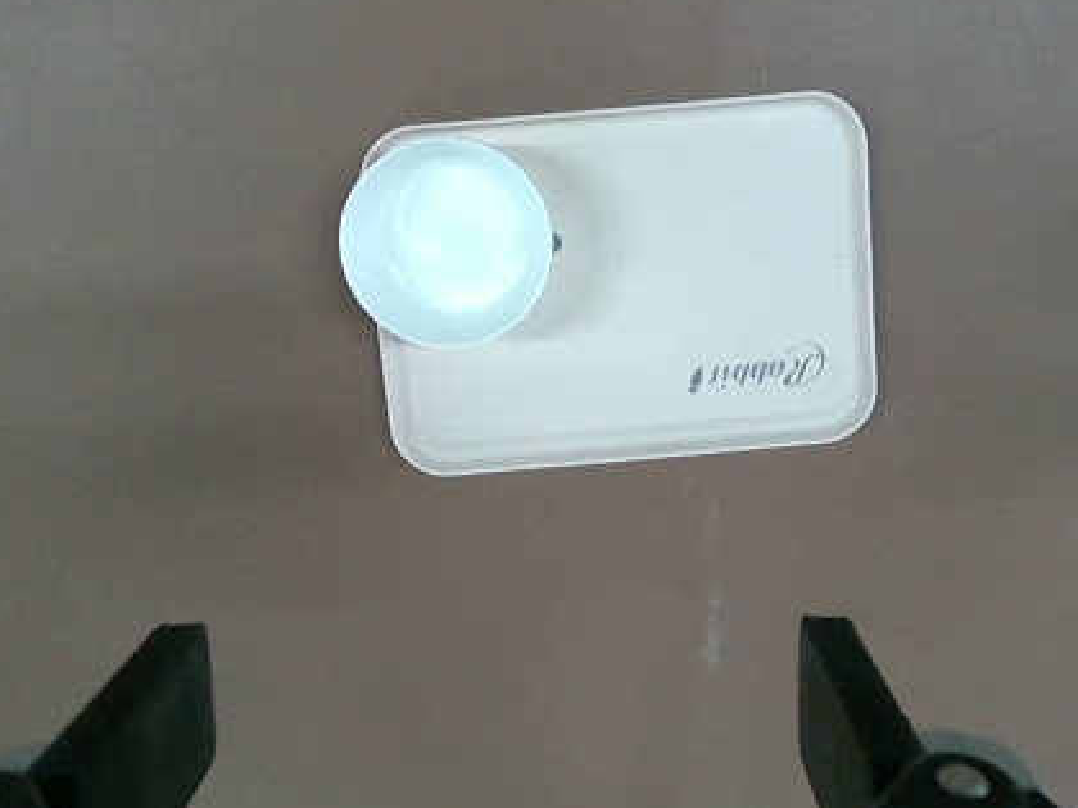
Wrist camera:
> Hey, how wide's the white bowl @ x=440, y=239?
0.121 metres
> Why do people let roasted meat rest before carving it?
Resting helps the meat hold on to its juices when it is cut.
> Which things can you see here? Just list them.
A white bowl, a pale tray, two black gripper fingers, a brown surface
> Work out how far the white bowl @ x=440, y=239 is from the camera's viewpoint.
0.593 metres
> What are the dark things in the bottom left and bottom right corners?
The gripper's fingers
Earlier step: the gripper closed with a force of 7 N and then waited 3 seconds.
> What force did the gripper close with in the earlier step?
7 N
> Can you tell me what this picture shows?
A round white bowl sits on the left side of a pale rectangular tray on a brown surface, with two dark gripper fingers at the bottom edge.
